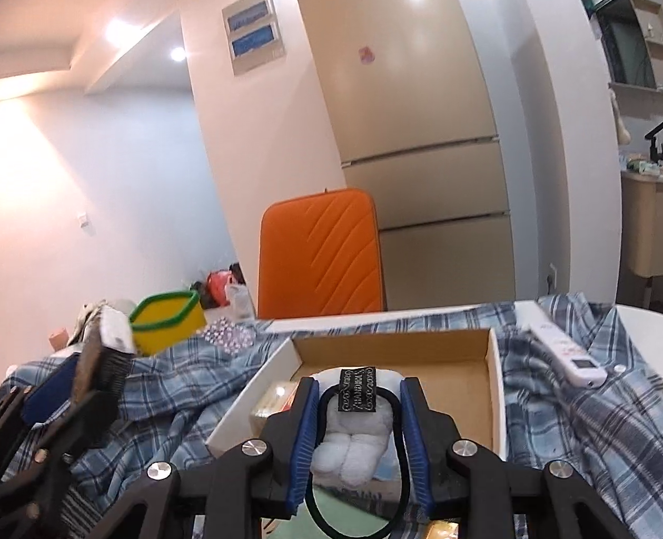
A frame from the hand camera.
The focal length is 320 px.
[request] I'd like the distance from the camera to pixel column 202, row 208.
[reply] 324.5 cm
[request] Which of pixel column 166, row 88 and pixel column 391, row 38 is the camera farther from?
[reply] Pixel column 166, row 88
[request] Can you tell how far pixel column 586, row 368 is from the camera?
[reply] 20.5 cm
[request] Depth reading at pixel column 300, row 36?
[reply] 134.0 cm
[request] Which is the more faraway one, pixel column 534, row 394 or pixel column 142, row 490?
[reply] Pixel column 534, row 394
[request] Distance of pixel column 534, row 394 relative to pixel column 142, row 490?
[reply] 30.3 cm
